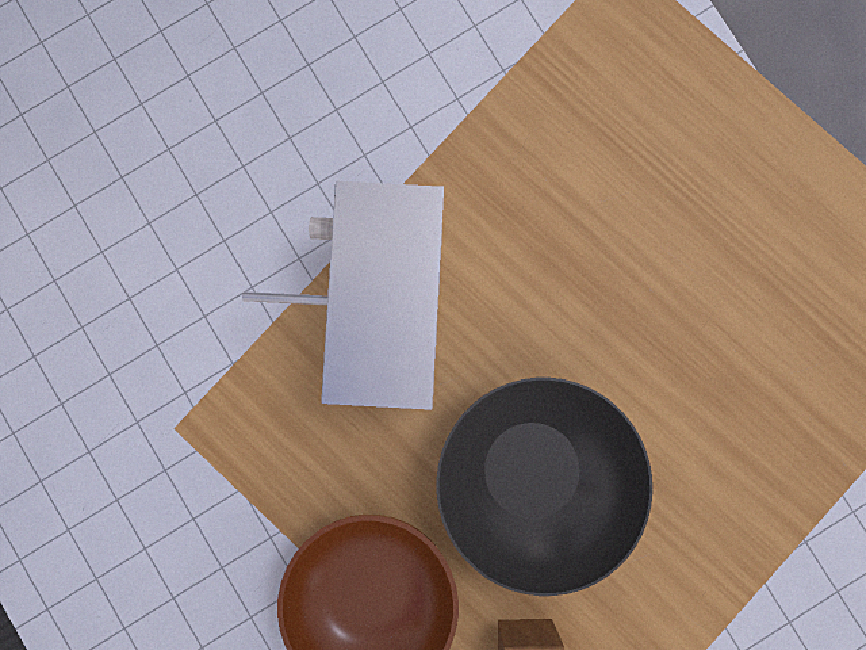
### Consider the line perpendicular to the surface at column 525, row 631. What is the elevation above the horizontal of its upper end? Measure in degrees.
Approximately 0°

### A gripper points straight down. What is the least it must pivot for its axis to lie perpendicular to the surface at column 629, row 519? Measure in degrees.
Approximately 68°

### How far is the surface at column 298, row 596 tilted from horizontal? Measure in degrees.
Approximately 55°

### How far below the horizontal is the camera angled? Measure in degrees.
Approximately 87°

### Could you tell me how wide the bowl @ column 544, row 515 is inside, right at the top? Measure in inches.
Approximately 5 inches

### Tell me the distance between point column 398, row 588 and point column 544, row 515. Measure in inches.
Approximately 4 inches

